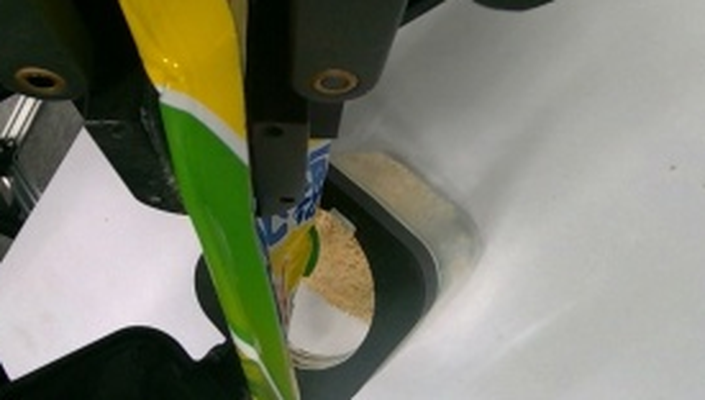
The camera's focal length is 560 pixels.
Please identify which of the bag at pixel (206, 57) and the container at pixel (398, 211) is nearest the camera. the bag
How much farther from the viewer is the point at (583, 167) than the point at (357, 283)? around 3.8 centimetres
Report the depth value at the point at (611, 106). around 21.9 centimetres
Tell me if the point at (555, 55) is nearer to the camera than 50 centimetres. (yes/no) yes
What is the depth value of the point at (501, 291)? around 24.3 centimetres
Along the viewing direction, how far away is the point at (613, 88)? around 21.8 centimetres
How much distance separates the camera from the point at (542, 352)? around 23.9 centimetres
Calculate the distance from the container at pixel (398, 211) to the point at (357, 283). around 2.8 centimetres
